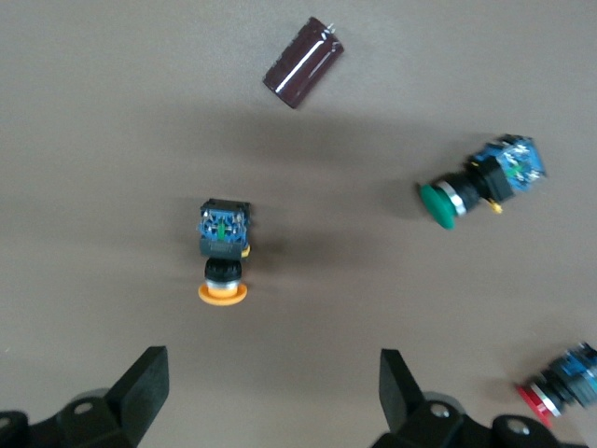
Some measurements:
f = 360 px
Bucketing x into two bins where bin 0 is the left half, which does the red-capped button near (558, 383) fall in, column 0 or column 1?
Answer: column 1
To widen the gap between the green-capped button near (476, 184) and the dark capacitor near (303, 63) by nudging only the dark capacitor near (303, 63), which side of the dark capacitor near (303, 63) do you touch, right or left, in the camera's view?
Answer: right
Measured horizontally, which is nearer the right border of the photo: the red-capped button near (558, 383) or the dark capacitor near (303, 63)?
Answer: the red-capped button
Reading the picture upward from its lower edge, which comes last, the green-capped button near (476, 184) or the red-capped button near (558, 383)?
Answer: the green-capped button
